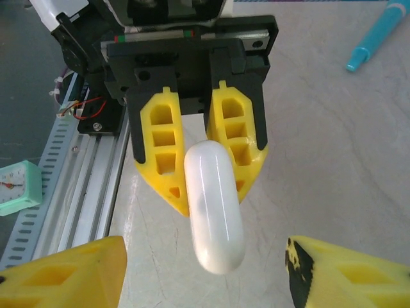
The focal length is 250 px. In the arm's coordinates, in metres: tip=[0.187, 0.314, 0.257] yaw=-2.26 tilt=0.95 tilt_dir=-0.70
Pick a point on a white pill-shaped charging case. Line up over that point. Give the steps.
White pill-shaped charging case: at (214, 205)
Spot straight below the gripper: (205, 252)
Gap right in the image ≈ 0.003 m
Gap up in the image ≈ 0.018 m
Image right, in the arm's axes = (cos(yaw), sin(yaw)) = (cos(-2.26), sin(-2.26)) = (-0.636, -0.772)
Image up, in the arm's axes = (-sin(yaw), cos(yaw)) = (0.772, -0.636)
Move = gap right × image right + gap up × image up = 0.003 × (-0.636, -0.772) + 0.018 × (0.772, -0.636) = (0.012, -0.014) m
Goal = tip + move = (0.187, 0.314) + (0.012, -0.014) = (0.199, 0.300) m
Length of the move = √(0.012² + (-0.014)²) = 0.018 m
Already lined up (within 0.02 m)? 0.018 < 0.02, so yes
